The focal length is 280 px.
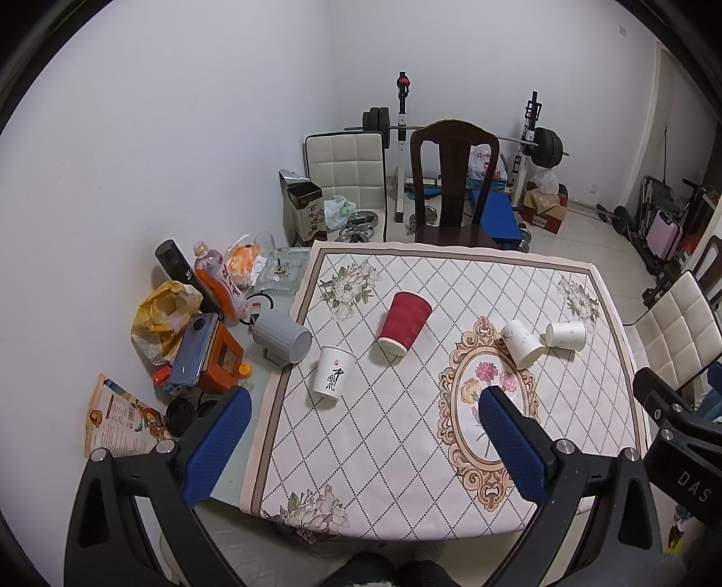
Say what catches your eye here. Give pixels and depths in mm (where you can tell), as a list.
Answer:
- orange box [221,364]: 477 mm
- red ribbed cup [404,325]: 511 mm
- patterned tablecloth [406,452]: 424 mm
- yellow bag [165,312]: 453 mm
- dark wooden chair [454,181]: 1123 mm
- booklet [120,418]

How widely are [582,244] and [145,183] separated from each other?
2.682m

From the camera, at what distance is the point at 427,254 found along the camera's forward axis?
2.329 feet

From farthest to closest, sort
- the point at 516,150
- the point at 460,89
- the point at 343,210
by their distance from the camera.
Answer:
1. the point at 516,150
2. the point at 460,89
3. the point at 343,210

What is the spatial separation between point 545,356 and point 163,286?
0.806 m

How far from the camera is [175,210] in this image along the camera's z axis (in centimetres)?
50.5

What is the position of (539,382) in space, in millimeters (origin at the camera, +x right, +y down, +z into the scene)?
(360, 157, 468)

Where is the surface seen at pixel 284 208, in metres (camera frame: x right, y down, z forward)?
(-0.337, -0.419, 1.115)

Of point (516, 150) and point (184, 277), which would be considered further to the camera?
point (516, 150)

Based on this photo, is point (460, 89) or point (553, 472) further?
point (460, 89)

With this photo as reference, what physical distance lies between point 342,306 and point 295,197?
63.0 centimetres

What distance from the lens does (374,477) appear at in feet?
1.315

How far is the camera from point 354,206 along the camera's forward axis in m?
1.320

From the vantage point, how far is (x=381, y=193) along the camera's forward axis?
132.4 cm

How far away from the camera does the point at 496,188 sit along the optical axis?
1.805 m

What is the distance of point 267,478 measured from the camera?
15.86 inches

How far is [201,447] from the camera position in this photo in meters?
0.073

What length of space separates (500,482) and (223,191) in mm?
952
